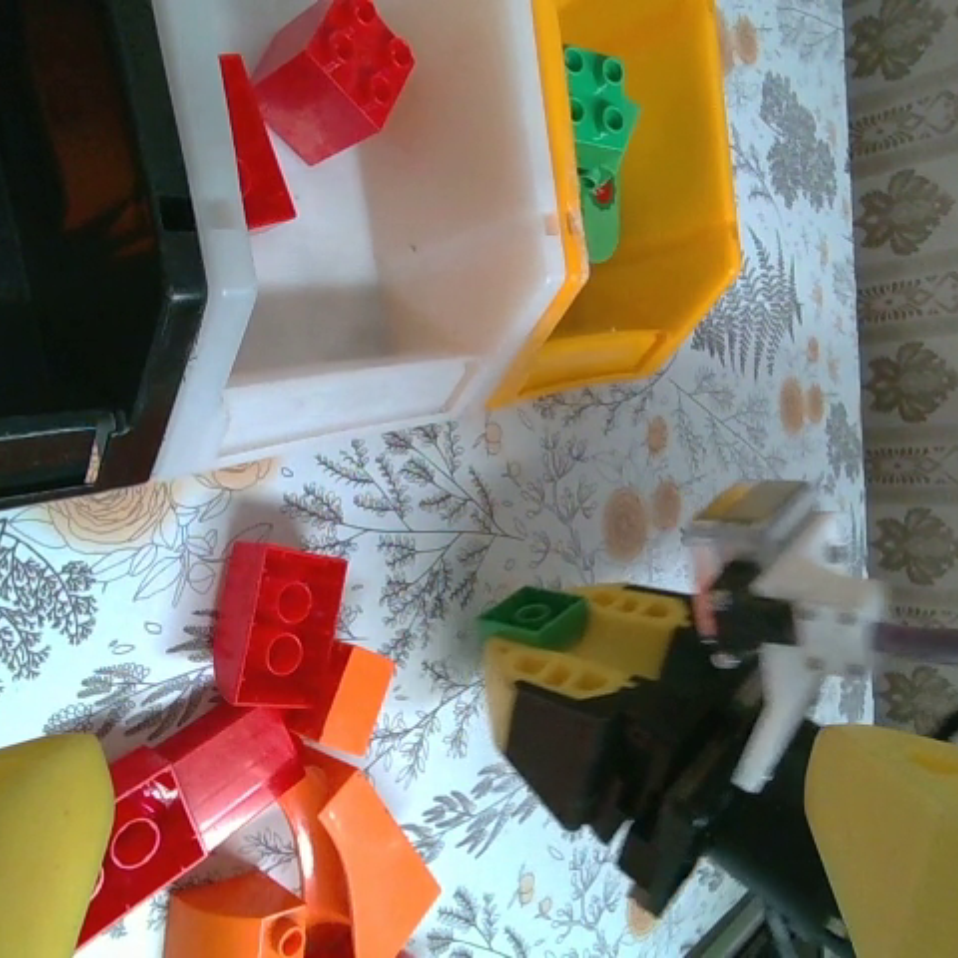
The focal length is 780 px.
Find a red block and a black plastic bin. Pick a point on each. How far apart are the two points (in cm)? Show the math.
Red block: pixel (266, 198), depth ≈ 22.9 cm
Black plastic bin: pixel (0, 368), depth ≈ 20.1 cm
Offset across the image ≈ 8.3 cm
Depth offset = 22.9 − 20.1 = 2.8 cm
Total distance = √(offset across the image² + depth offset²) = √(8.3² + 2.8²) = 8.8 cm
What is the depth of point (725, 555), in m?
0.209
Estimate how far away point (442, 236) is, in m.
0.263
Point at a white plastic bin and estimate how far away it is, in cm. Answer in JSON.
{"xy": [418, 268], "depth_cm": 27.5}
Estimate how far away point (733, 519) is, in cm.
21.1
